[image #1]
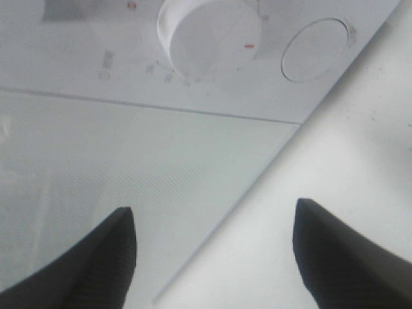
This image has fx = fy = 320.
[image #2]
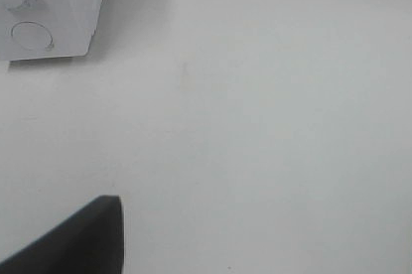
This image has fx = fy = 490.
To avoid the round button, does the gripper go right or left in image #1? left
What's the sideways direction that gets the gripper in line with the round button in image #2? left
